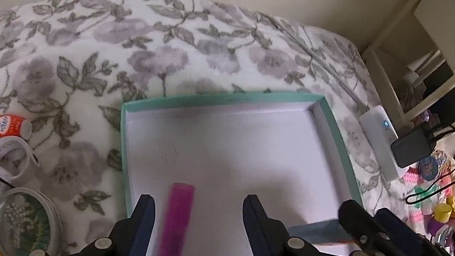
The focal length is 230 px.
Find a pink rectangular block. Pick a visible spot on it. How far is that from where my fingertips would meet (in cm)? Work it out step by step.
Where the fingertips would meet: at (196, 201), depth ≈ 13.1 cm
Pink rectangular block: at (176, 221), depth ≈ 17.9 cm
Forward = object depth - fingertip depth = 17.9 - 13.1 = 4.8 cm
Right of the fingertips ≈ -1.7 cm
Down from the fingertips ≈ 3.0 cm
Total distance = sqrt(forward^2 + right^2 + down^2) = sqrt(4.8^2 + (-1.7)^2 + 3.0^2) = 5.9 cm
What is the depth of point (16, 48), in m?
0.23
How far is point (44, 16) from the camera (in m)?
0.26
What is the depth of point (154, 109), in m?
0.20
